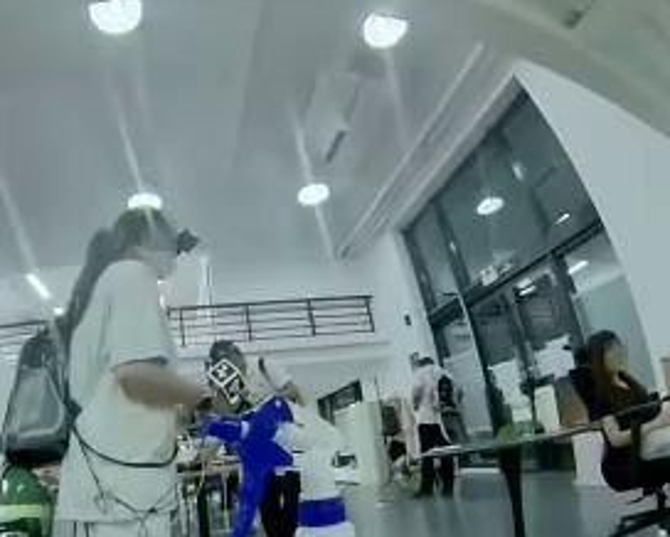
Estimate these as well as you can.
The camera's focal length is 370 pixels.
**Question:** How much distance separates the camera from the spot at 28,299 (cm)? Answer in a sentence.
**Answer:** The spot at 28,299 has a depth from the camera of 520.4 centimeters.

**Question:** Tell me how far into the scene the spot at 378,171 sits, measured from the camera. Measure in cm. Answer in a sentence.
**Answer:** The camera sees the spot at 378,171 at a depth of 675.1 centimeters.

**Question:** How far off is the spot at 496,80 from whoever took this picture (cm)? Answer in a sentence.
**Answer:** The spot at 496,80 sits 492.6 centimeters from the camera.

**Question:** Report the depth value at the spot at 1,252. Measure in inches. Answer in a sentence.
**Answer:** The camera sees the spot at 1,252 at a depth of 197.6 inches.

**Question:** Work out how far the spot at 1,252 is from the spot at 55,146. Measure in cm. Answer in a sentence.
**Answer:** The estimated distance from the spot at 55,146 to the spot at 1,252 is 250.5 centimeters.

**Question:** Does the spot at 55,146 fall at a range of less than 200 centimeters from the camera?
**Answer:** no

